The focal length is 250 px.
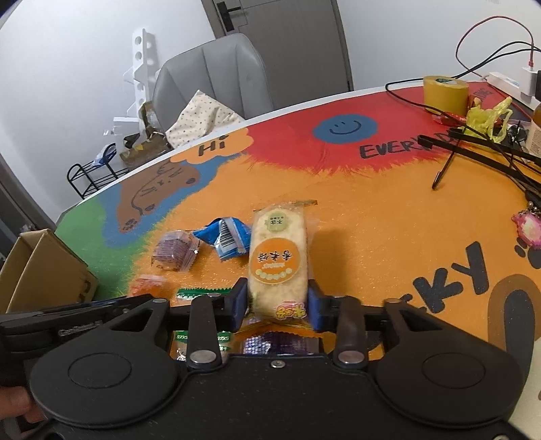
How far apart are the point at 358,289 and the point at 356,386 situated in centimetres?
14.2

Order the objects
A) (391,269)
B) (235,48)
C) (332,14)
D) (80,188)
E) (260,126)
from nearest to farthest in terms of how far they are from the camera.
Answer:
(391,269) → (260,126) → (235,48) → (332,14) → (80,188)

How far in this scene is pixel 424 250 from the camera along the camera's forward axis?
0.606ft

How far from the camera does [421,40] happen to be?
2.290ft

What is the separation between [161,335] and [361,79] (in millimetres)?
1884

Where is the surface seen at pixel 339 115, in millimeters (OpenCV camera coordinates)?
(98, -172, 373)

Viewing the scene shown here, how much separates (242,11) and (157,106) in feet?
3.51

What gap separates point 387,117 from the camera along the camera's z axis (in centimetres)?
33.5

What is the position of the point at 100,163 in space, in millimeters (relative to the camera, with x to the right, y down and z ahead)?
(-1328, -445, 1514)

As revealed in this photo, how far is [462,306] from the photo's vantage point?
14.3 centimetres

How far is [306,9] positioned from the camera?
1275 millimetres

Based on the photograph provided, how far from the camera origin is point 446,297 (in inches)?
6.02

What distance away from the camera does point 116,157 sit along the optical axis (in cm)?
165.3

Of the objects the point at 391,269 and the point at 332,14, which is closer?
the point at 391,269

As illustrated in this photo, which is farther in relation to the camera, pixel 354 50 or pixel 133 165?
pixel 133 165

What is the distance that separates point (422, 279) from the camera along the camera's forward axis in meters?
0.17

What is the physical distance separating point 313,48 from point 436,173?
1749 millimetres
